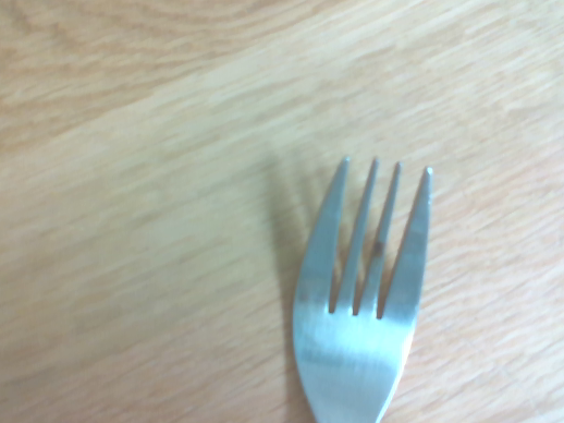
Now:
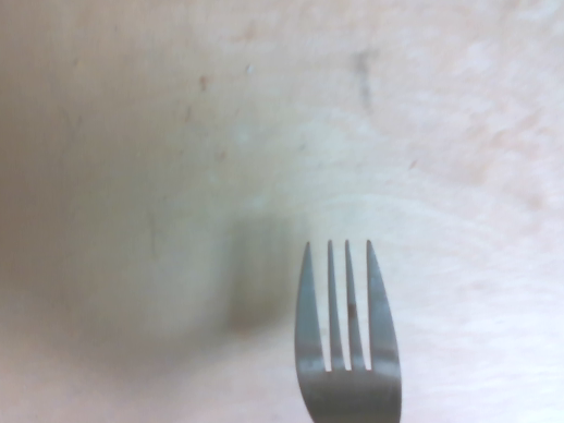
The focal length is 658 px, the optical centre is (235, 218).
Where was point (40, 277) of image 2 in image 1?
out of view
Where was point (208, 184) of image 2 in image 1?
out of view
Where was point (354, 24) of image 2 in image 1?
out of view
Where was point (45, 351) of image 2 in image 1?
out of view
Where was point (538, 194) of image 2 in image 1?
out of view
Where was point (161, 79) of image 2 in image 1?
out of view
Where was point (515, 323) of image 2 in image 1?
out of view
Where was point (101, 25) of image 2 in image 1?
out of view
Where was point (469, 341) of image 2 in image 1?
out of view
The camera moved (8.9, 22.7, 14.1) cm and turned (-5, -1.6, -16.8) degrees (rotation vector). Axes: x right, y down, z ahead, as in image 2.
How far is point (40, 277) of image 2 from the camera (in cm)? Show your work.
Same point in image 1: out of view, so can't triangulate
Depth by eye ≈ 20.3 cm
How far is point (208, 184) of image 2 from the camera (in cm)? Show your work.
Same point in image 1: out of view, so can't triangulate
Depth by eye ≈ 20.5 cm
